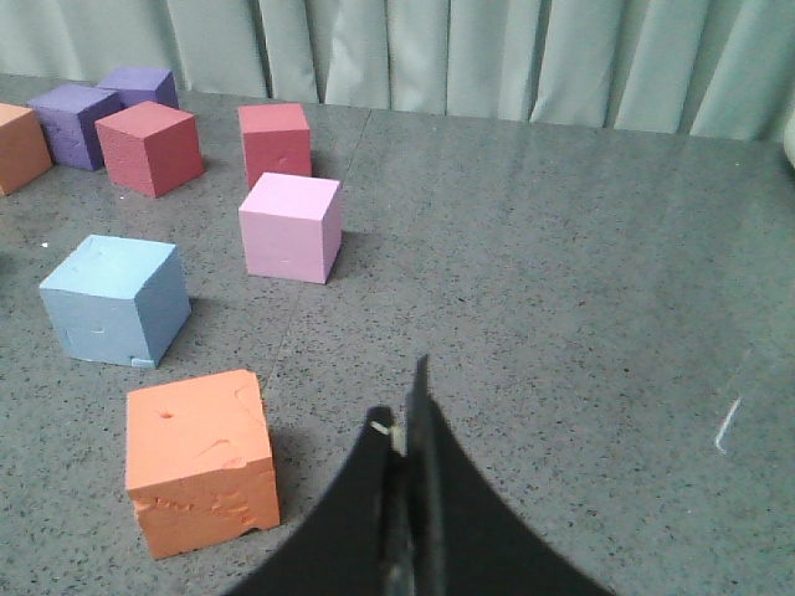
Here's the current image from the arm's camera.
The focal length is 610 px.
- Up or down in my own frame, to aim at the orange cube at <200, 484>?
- Down.
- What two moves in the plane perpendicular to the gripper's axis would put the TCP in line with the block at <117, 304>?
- Left by 172mm and down by 71mm.
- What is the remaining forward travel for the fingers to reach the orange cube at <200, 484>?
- 130mm.
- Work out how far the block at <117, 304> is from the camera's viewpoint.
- 372mm.
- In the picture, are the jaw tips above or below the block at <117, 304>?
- Below.
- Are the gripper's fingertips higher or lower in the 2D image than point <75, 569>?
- Higher.
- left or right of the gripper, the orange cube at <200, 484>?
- Left.
